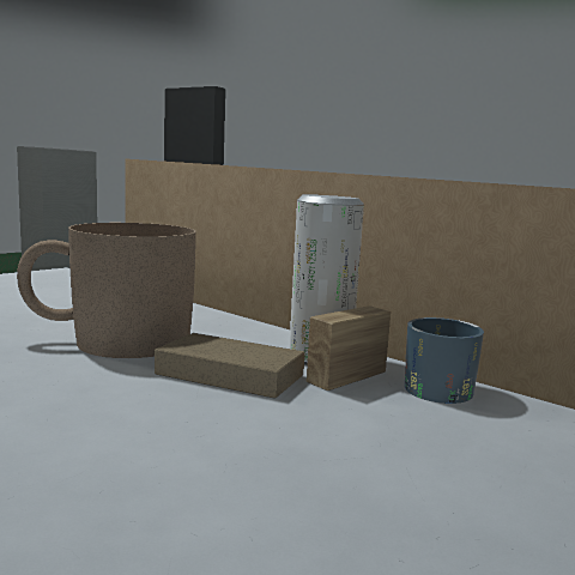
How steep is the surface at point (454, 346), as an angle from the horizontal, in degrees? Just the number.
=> 89
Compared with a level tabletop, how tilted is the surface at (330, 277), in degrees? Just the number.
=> 90
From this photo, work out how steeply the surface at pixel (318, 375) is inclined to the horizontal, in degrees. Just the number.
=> 90
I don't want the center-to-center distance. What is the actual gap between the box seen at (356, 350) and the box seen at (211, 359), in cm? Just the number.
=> 0.7
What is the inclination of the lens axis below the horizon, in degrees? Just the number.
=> 12
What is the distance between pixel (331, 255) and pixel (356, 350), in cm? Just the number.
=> 7.4
